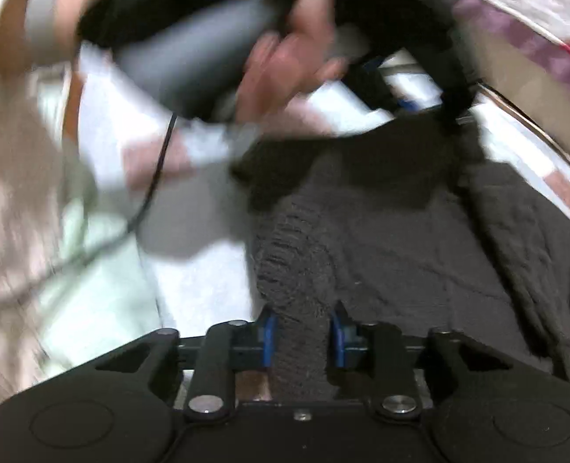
Where along the depth axis is point (x=439, y=51), counting from the camera, in cm? Roughly is fine. -> 14 cm.
40 cm — is point (x=223, y=182) closer than that to the camera? -> Yep.
is the camera less than 20 cm away from point (x=532, y=51) -> Nope.
Given point (x=341, y=106) and point (x=540, y=405), return the one closer to the camera. -> Point (x=540, y=405).
Is point (x=553, y=151) further back in the scene than point (x=470, y=18)? -> Nope.
